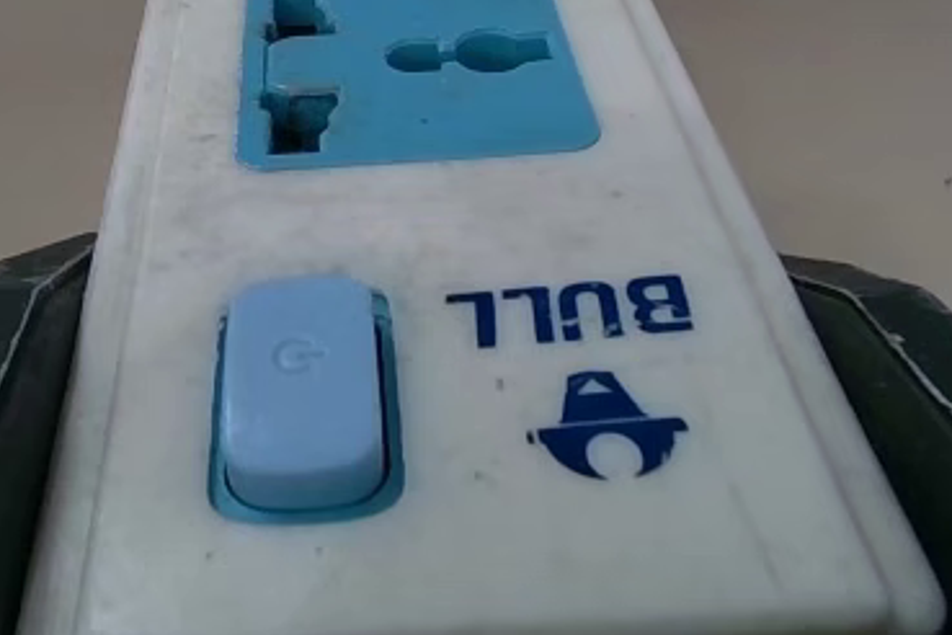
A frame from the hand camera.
> Could you tell me the width of the blue switch near <303, 419>?
1.0 cm
> Where along the depth axis is the blue switch near <303, 419>, counting from the camera?
6.4 cm
> depth from camera for the power strip near <457, 419>
6.7 cm
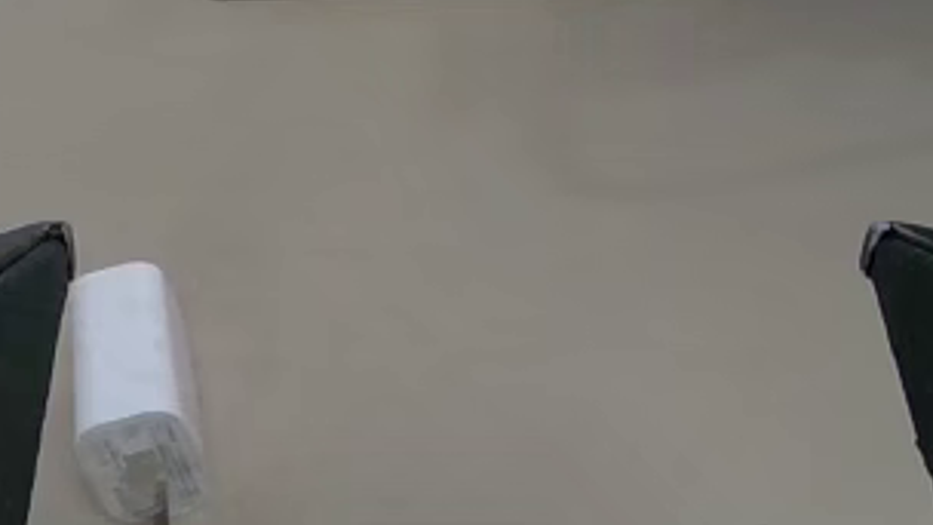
> Could you tell me the width of the white charger near <142, 455>?
2.6 cm
> Where along the depth axis is the white charger near <142, 455>, counting from the camera?
26.3 cm
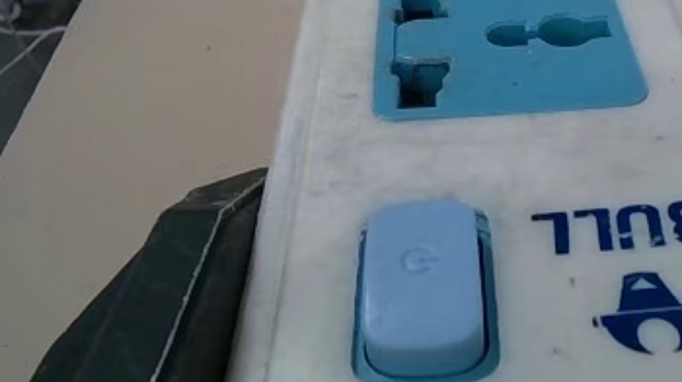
> Where along the depth axis is the power strip near <523, 174>, counting from the camera?
7.9 cm
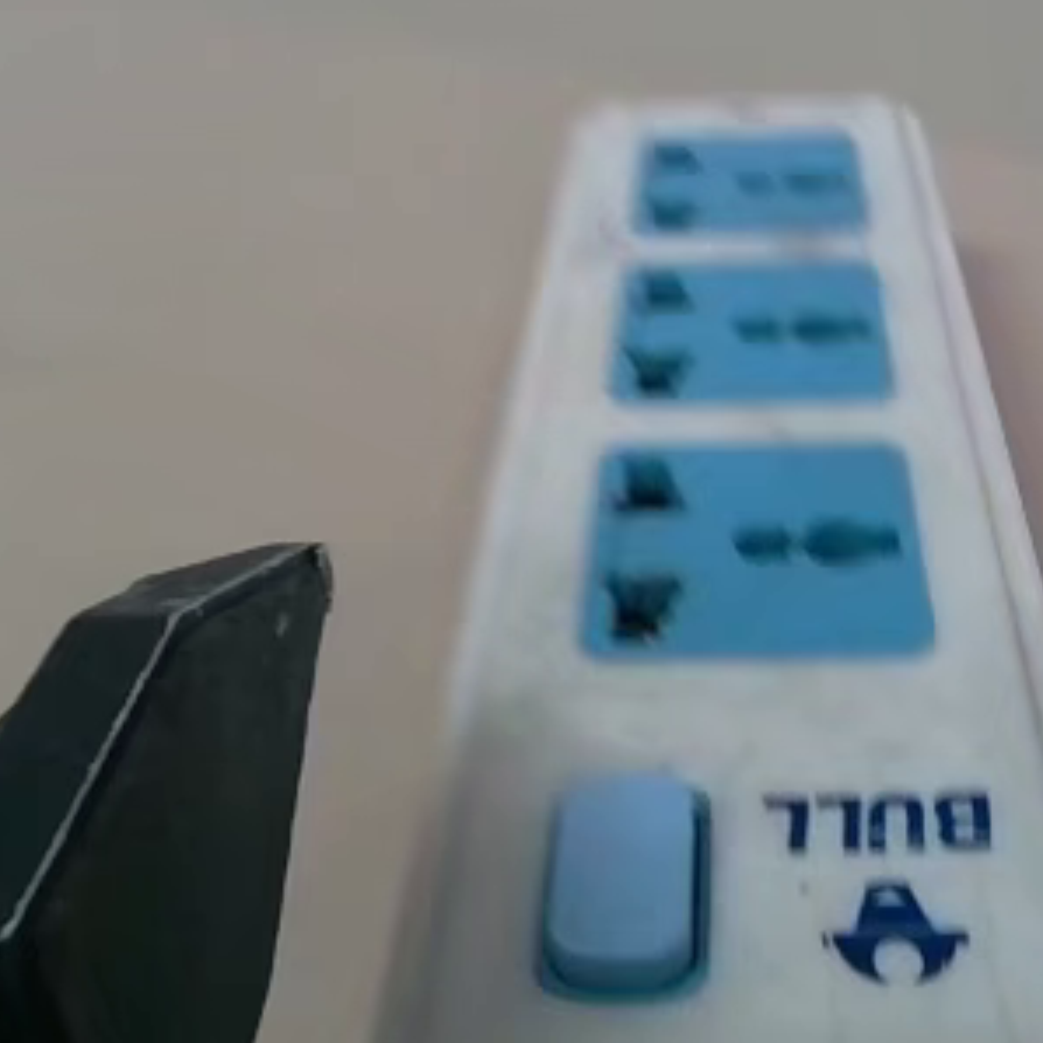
> Where along the depth axis is the power strip near <768, 908>, counting from the camera?
11.1 cm
